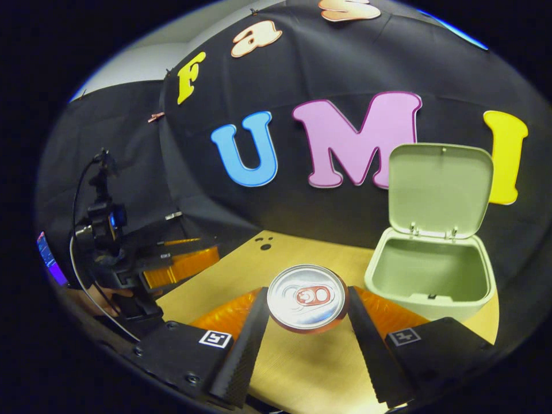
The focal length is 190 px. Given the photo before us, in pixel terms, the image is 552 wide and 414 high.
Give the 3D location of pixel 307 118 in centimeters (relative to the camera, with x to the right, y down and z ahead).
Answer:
(7.9, -28.3, 45.6)

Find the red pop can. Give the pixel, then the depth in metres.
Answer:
(306, 297), 0.109 metres

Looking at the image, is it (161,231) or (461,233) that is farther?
(161,231)

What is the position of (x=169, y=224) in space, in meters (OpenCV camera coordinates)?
(-0.602, 0.102, 0.910)

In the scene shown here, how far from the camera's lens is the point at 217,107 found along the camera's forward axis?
0.59 meters

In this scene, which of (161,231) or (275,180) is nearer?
(275,180)

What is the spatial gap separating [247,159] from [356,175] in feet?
1.29

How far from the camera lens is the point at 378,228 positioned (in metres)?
0.54

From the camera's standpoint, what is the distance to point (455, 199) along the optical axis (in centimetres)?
19.7

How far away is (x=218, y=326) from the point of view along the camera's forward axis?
0.265 feet

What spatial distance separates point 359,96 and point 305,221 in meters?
0.55

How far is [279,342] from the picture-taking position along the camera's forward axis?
0.34 m

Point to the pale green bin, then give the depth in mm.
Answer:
(426, 282), 293 mm

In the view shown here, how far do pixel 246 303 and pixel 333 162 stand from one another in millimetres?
477

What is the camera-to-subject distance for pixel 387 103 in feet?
1.02

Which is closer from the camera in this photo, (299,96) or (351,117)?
(351,117)

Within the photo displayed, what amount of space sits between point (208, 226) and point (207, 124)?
629 millimetres

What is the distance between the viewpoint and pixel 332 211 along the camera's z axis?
2.019ft

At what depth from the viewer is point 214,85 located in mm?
536
